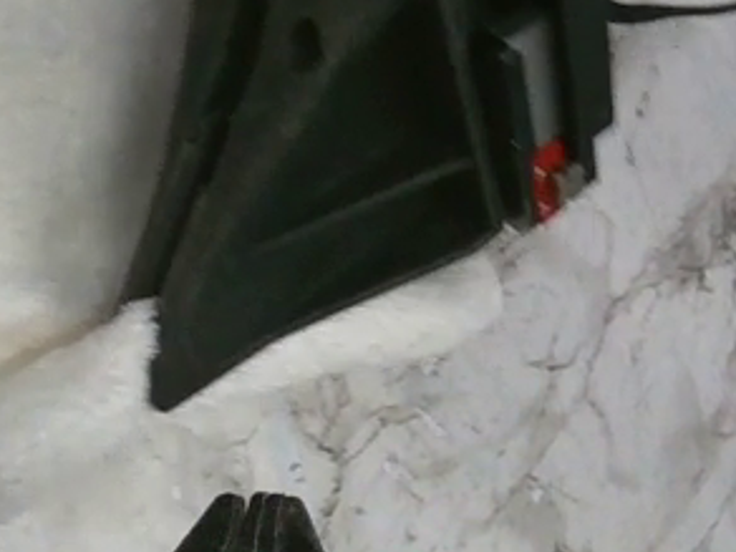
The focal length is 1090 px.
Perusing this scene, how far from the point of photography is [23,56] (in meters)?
0.222

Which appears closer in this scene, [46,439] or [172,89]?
[46,439]

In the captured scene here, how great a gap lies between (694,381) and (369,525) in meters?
0.193

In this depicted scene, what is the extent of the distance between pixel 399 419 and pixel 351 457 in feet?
0.072

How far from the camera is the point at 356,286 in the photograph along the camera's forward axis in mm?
225

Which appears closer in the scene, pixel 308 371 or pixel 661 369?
pixel 308 371

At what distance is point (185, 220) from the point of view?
20.9cm

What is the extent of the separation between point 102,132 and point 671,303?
10.77 inches

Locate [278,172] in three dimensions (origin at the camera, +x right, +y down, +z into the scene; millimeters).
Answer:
(-16, -18, 197)

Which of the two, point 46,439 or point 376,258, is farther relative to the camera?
point 376,258

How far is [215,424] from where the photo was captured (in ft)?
0.909

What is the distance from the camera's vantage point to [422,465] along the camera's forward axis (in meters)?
0.334

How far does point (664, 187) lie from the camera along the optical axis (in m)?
0.435

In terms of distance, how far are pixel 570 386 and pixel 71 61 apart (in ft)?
0.739

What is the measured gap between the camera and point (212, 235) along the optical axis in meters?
0.202

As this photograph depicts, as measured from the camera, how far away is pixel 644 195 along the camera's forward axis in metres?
0.425

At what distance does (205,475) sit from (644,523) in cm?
21.8

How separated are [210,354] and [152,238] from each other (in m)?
0.026

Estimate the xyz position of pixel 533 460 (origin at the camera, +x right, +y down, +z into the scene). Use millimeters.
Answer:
(56, 64, 376)

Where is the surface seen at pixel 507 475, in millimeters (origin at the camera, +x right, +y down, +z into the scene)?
(46, 67, 365)

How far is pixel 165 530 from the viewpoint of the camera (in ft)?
0.869

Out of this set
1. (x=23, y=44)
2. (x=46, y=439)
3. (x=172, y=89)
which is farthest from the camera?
(x=172, y=89)

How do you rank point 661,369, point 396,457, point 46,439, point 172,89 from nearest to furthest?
point 46,439
point 172,89
point 396,457
point 661,369
